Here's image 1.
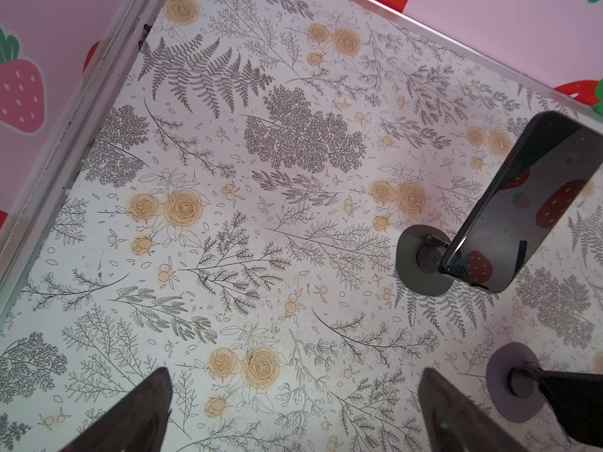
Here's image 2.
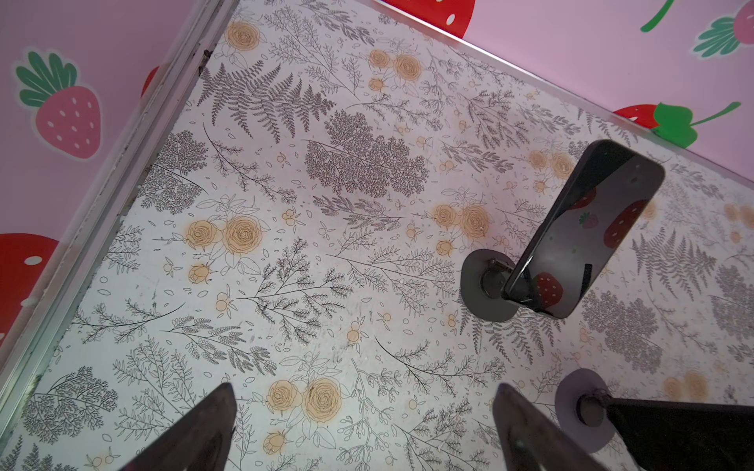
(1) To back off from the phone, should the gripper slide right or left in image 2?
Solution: left
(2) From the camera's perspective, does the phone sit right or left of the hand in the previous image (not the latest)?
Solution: right
